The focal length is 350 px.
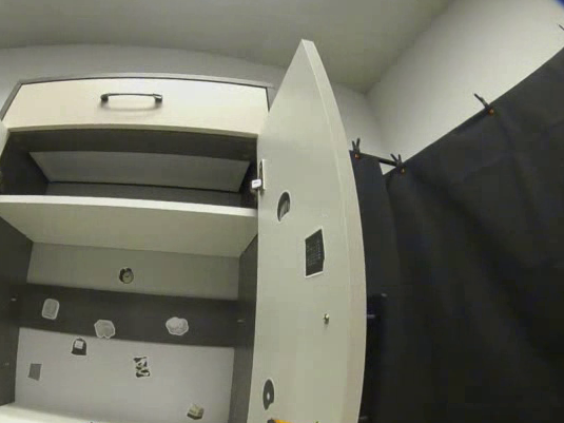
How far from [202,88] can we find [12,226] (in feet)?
1.703

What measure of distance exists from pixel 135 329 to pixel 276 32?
2.323 metres

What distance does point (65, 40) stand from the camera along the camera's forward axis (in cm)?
184.3

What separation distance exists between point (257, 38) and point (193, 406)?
246.5 cm

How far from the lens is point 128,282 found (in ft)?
2.256

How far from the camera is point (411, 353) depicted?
0.990 meters

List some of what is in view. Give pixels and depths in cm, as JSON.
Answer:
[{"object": "dark handle", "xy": [132, 99], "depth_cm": 58.0}, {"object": "white shoe cabinet", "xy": [136, 217], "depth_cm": 54.6}]

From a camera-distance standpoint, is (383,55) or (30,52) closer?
(30,52)

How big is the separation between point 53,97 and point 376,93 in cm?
259.8

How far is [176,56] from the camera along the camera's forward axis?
2.102m

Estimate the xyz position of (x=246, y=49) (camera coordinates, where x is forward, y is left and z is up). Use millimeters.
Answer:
(2260, 163, 1379)

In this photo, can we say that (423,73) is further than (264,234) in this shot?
Yes

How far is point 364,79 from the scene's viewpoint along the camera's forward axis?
2.643 m

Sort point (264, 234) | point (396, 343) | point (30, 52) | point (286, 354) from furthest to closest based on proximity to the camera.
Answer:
point (30, 52), point (396, 343), point (264, 234), point (286, 354)

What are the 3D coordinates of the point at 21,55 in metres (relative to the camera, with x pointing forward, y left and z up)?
(1.727, 1.744, 1.477)

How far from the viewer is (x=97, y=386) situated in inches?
21.98

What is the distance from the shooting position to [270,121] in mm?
539

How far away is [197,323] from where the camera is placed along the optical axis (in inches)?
27.35
